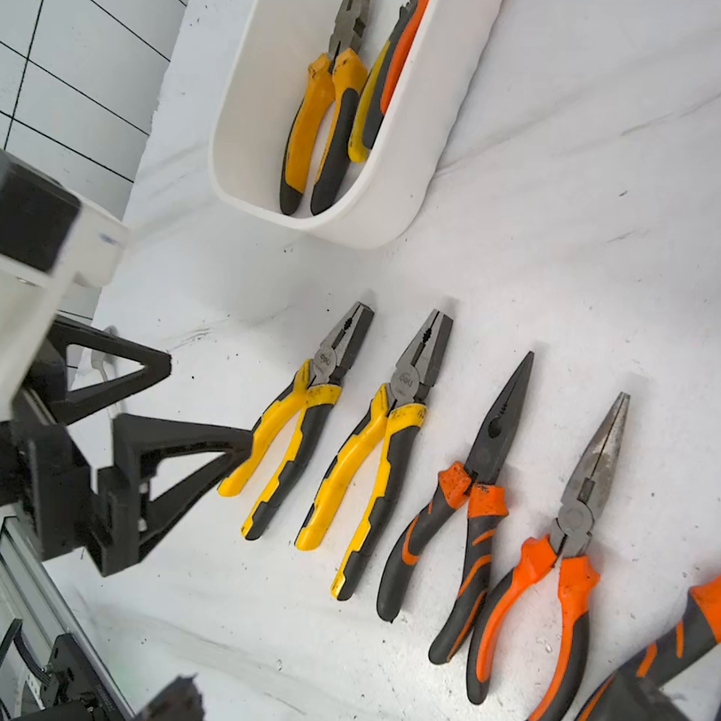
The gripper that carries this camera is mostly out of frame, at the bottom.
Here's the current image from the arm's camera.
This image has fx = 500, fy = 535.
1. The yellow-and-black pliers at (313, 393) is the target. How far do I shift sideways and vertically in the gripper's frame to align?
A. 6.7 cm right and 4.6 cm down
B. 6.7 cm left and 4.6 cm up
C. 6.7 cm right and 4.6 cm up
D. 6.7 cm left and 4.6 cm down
D. 6.7 cm left and 4.6 cm down
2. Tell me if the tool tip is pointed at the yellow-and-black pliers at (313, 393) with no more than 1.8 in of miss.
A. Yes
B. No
B. No
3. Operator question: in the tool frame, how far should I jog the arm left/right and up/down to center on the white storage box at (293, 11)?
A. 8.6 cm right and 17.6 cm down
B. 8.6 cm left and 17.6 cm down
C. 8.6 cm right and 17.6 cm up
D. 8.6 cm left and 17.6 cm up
D. 8.6 cm left and 17.6 cm up
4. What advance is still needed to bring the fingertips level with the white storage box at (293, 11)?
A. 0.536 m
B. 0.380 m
B. 0.380 m
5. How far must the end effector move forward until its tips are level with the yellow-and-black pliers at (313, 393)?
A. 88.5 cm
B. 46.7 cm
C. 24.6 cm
C. 24.6 cm
